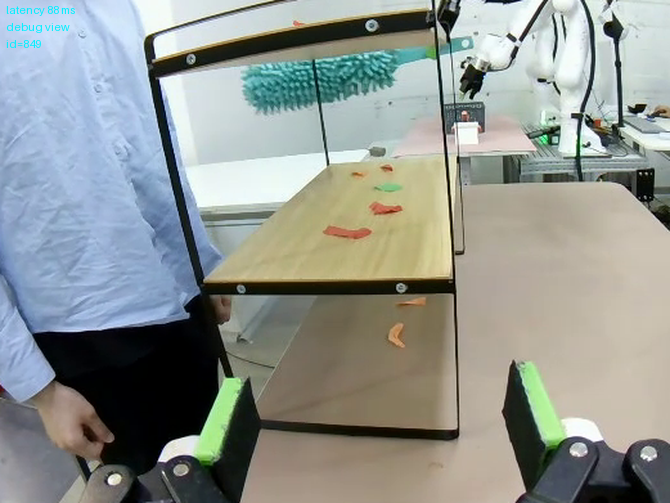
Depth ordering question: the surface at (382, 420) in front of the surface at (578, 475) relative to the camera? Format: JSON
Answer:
{"value": false}
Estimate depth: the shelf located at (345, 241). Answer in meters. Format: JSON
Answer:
{"value_m": 0.409}
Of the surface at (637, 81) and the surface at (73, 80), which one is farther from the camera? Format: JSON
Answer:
{"value": "surface at (637, 81)"}
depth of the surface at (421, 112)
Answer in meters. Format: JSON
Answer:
{"value_m": 3.374}
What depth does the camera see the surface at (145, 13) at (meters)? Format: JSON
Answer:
{"value_m": 1.724}
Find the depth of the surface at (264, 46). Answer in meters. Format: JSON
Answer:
{"value_m": 0.285}
